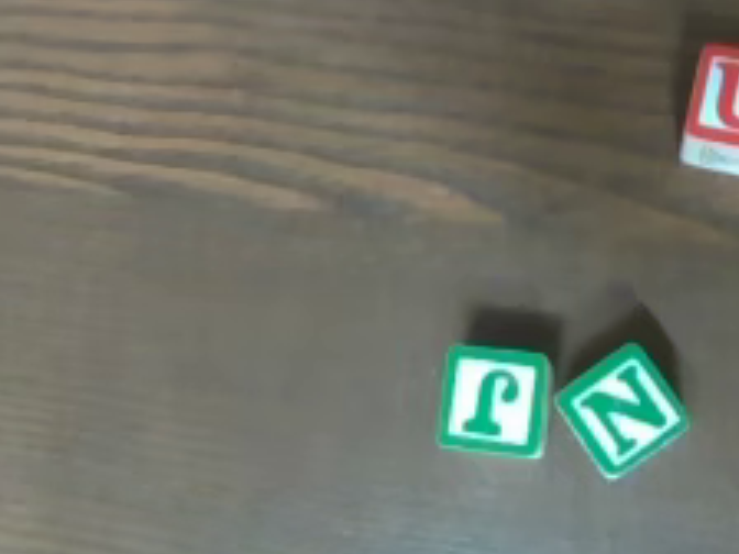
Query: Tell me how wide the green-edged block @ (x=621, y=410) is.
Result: ~0.029 meters
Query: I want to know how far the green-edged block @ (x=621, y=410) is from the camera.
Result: ~0.308 meters
